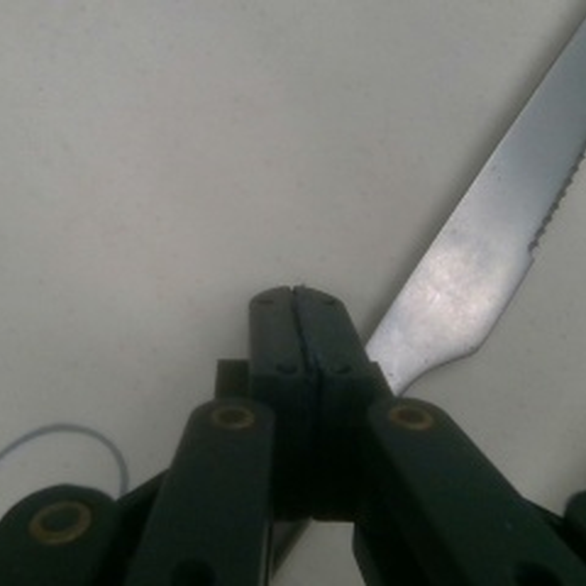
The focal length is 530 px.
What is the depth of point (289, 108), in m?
0.115
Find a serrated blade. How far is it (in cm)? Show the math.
Pixel: (462, 286)
Edges: (480, 171), (547, 215)
Apparent span = sqrt((547 - 480)^2 + (215 - 171)^2) = 80 px
True span ≈ 1.8 cm
Depth = focal length * true span / apparent span = 530 * 1.8 / 80 = 11.9 cm
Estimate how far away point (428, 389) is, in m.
0.114
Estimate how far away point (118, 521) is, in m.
0.056
